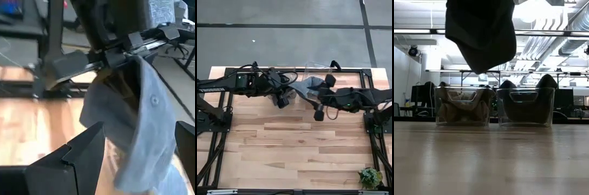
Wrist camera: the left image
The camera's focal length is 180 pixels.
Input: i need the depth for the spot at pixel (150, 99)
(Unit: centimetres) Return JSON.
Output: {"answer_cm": 17.0}
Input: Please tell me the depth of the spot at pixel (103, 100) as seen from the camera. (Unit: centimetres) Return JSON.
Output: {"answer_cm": 22.8}
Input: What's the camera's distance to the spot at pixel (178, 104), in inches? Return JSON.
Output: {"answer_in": 86.4}
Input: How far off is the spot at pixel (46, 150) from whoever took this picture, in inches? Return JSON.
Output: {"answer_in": 19.5}
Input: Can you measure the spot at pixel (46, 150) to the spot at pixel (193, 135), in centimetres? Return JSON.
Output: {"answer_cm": 47.0}
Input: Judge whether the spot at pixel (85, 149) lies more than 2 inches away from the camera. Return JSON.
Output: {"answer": true}
